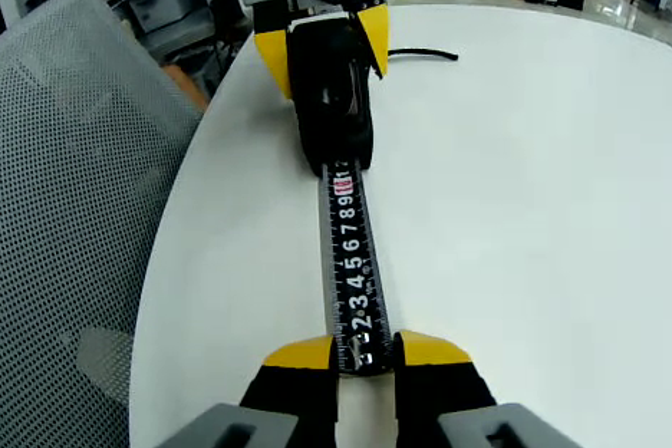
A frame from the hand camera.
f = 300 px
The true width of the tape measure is 1 in.
